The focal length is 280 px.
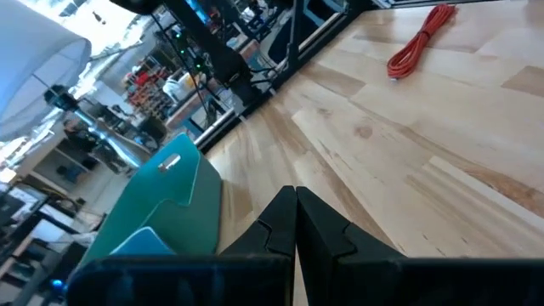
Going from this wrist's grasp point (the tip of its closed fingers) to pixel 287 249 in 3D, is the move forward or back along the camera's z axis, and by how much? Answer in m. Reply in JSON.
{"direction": "back", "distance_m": 0.048}

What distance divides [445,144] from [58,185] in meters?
5.43

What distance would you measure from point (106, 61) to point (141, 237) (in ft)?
16.43

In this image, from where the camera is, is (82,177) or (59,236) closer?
(59,236)

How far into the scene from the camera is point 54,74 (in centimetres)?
53.6

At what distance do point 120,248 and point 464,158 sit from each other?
0.39m

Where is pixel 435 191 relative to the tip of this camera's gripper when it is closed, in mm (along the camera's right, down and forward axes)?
(138, 14, 141)

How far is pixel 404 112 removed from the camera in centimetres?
34.8

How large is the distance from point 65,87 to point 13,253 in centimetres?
382.6

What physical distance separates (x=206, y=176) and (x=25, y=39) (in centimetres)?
37.8

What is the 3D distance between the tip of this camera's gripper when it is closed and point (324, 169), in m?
0.28

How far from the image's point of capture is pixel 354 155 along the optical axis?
0.36 m

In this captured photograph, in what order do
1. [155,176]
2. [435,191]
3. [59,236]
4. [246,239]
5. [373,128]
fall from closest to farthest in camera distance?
1. [246,239]
2. [435,191]
3. [373,128]
4. [155,176]
5. [59,236]

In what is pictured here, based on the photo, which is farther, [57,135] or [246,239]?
[57,135]

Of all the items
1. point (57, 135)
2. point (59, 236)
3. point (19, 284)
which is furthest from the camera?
point (57, 135)

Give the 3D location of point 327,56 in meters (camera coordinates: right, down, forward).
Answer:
(0.130, -0.240, 0.666)

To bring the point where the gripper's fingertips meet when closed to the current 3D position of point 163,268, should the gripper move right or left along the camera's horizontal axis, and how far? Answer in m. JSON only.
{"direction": "left", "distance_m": 0.024}

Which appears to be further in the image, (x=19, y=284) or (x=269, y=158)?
(x=19, y=284)

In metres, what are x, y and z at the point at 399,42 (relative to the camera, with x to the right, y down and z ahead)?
(0.219, -0.198, 0.477)

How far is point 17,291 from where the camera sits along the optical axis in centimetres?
308.0

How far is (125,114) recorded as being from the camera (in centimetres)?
470.2

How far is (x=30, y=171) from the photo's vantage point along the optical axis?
13.333ft

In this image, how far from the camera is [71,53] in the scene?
0.54 meters

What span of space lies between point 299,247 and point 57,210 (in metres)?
5.01

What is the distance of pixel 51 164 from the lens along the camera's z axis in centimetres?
444.8

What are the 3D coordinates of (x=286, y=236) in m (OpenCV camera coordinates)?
(0.003, 0.020, 0.066)

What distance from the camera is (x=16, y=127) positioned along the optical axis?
547 millimetres
